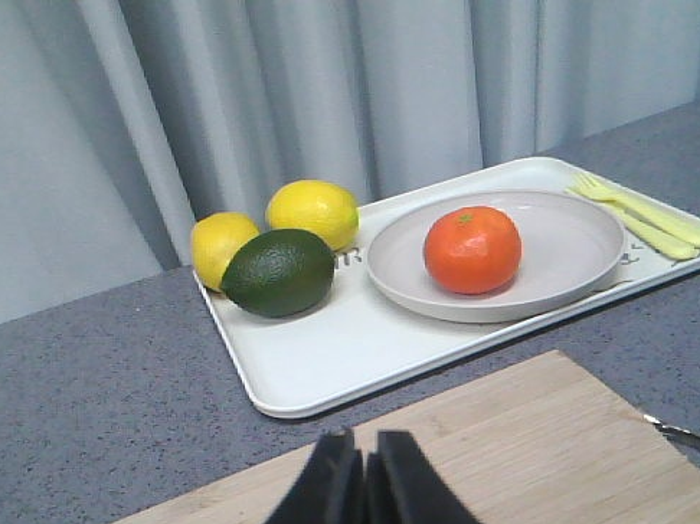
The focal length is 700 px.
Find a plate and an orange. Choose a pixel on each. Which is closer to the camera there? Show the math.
Plate: at (572, 238), depth ~ 58.5 cm
Orange: at (473, 245), depth ~ 49.4 cm
Compare the depths: 49.4 < 58.5
Answer: orange
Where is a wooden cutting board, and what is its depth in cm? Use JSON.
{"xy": [562, 468], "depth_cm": 36.0}
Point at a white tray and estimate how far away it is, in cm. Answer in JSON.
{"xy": [355, 346], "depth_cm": 49.7}
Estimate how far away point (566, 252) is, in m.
0.568
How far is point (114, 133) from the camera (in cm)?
60.8
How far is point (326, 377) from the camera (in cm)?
47.0
